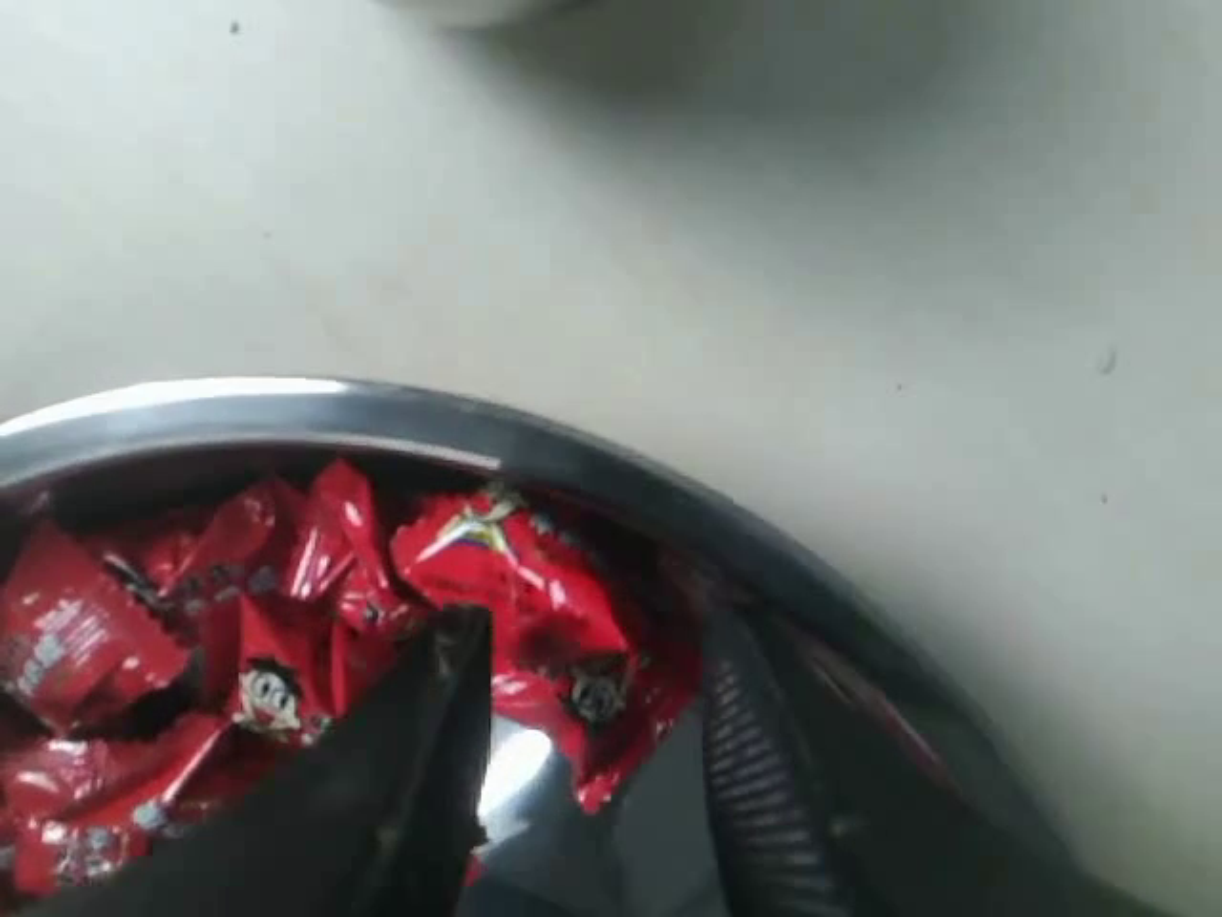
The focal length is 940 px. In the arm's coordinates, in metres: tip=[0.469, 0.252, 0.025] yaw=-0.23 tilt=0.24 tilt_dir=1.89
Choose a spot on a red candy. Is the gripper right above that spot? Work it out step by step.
Red candy: at (83, 650)
Going straight down, the gripper lands at: (615, 626)
Gap right in the picture ≈ -0.081 m
Gap up in the picture ≈ -0.009 m
Picture right, in the arm's axes = (cos(yaw), sin(yaw)) = (cos(-0.23), sin(-0.23)) = (0.974, -0.228)
Picture up, in the arm's axes = (-sin(yaw), cos(yaw)) = (0.228, 0.974)
Move = gap right * picture right + gap up * picture up = -0.081 * (0.974, -0.228) + (-0.009) * (0.228, 0.974) = (-0.081, 0.010) m
New position = tip + move = (0.469, 0.252) + (-0.081, 0.010) = (0.388, 0.262) m
Length of the move = sqrt((-0.081)^2 + 0.010^2) = 0.082 m
Lined up (within 0.02 m)? 0.082 >= 0.02, so no
